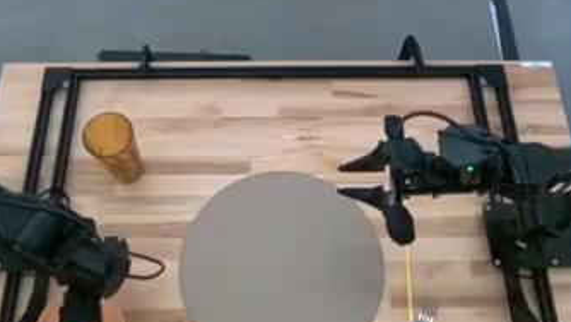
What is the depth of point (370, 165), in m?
0.83
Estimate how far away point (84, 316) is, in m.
0.81
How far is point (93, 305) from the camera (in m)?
0.82
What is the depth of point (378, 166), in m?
0.84
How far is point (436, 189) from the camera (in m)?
0.78
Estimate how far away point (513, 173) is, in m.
0.74
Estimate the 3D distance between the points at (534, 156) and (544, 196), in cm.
18.1
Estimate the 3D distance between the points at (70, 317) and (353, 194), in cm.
45.8
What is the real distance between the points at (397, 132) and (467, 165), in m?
0.14
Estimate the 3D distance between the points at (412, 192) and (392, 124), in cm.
10.7
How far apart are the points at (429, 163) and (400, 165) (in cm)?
6.8
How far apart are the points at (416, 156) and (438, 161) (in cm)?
4.6
